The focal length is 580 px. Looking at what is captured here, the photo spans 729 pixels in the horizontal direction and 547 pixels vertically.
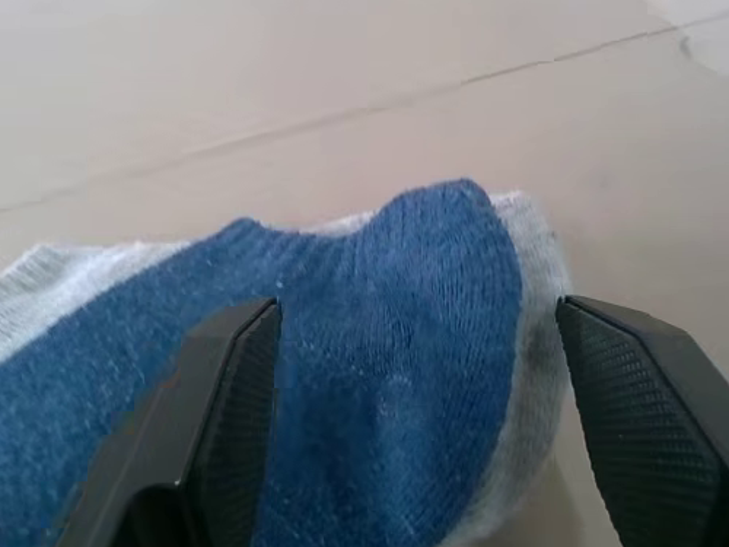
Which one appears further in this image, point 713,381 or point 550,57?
point 550,57

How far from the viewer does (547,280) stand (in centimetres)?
11.6

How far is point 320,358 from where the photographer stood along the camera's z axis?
112mm

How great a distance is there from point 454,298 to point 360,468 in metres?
0.04

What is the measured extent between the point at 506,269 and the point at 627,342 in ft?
0.11

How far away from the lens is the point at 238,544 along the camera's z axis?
0.229 feet

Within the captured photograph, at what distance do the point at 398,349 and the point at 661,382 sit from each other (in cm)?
5.0

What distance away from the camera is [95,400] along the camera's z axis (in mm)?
101

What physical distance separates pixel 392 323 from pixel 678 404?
0.185 feet

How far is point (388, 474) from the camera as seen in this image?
0.10 metres

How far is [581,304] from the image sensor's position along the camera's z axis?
0.09 metres

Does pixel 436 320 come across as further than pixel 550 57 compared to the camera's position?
No

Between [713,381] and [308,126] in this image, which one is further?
[308,126]

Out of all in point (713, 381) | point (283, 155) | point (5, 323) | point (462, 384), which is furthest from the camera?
point (283, 155)

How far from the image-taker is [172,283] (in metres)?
0.12

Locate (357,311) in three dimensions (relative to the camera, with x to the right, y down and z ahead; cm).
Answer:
(-0.1, 0.8, 11.9)

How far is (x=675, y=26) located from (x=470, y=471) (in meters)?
0.22

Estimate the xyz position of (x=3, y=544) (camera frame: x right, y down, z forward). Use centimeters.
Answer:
(-5.3, 4.0, 8.5)

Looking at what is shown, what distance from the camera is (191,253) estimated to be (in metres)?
0.14

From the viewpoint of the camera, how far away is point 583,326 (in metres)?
0.09

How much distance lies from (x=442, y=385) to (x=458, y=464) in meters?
0.01

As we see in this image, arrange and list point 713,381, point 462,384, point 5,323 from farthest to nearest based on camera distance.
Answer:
point 5,323
point 462,384
point 713,381

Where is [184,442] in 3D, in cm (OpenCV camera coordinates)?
(-1.9, 1.8, 6.2)
